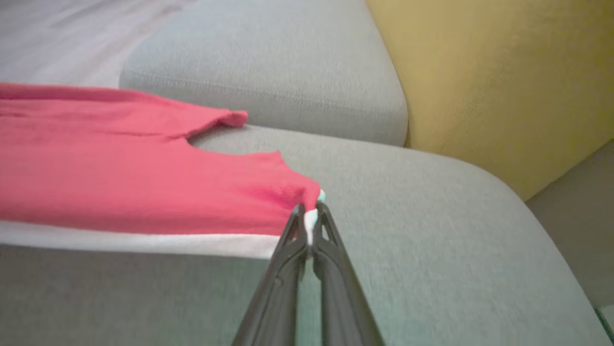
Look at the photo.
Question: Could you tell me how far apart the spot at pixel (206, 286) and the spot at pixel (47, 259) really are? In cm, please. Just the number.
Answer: 10.6

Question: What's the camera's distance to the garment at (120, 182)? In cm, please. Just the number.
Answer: 17.2

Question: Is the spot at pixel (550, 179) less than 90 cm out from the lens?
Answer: Yes

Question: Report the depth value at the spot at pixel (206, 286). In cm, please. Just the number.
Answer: 15.6

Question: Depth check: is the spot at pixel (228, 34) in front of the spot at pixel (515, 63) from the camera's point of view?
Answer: No

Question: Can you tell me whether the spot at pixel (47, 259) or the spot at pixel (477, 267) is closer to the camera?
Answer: spot at pixel (47, 259)

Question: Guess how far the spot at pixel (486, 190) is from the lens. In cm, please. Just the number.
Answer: 29.8

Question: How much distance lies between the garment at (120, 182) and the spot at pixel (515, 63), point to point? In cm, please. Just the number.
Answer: 47.4

